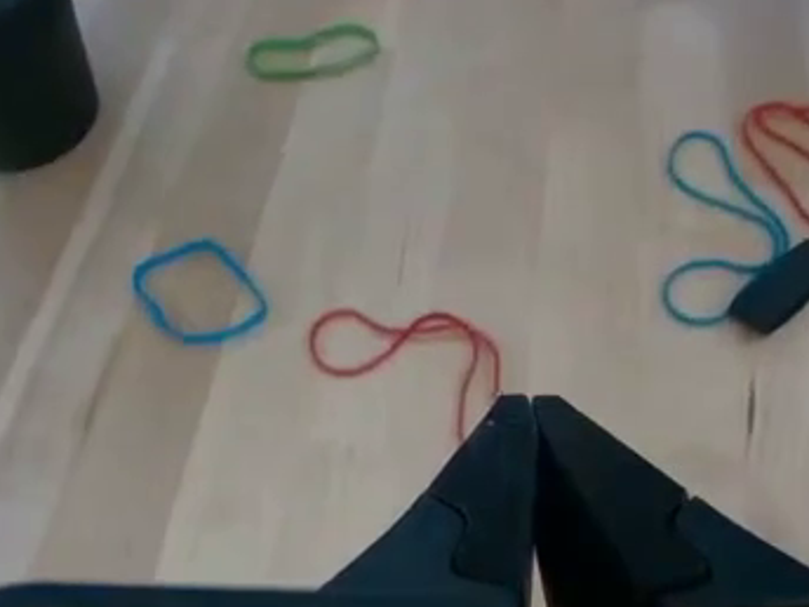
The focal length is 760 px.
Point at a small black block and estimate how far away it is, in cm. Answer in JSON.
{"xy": [796, 276], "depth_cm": 35.2}
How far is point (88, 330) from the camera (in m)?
0.356
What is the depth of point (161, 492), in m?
0.319
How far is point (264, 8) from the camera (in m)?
0.459
